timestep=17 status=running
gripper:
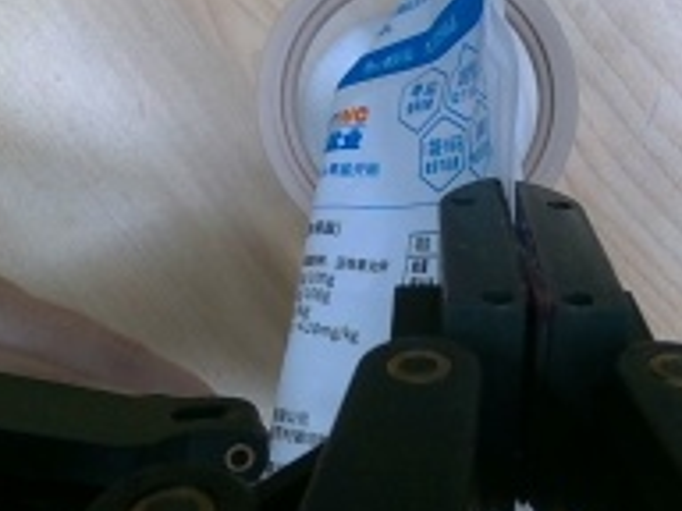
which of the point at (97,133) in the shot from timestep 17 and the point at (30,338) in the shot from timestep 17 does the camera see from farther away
The point at (97,133) in the shot from timestep 17

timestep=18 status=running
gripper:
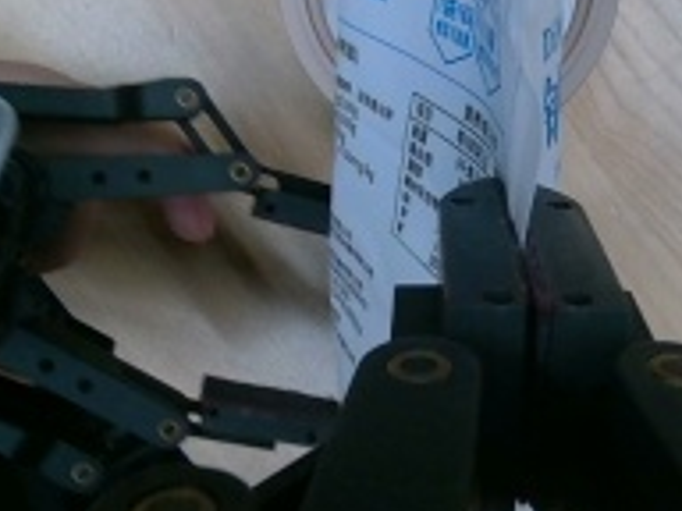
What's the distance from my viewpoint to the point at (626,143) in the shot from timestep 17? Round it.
0.27 m

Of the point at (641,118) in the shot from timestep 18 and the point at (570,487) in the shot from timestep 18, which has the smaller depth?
The point at (570,487) in the shot from timestep 18

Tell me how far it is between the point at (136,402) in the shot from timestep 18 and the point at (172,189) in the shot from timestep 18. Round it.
0.05 m

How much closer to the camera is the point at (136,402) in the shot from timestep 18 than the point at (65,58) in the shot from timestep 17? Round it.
0.09 m

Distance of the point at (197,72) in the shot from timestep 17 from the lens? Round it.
0.28 m

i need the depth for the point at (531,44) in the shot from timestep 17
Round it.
0.18 m

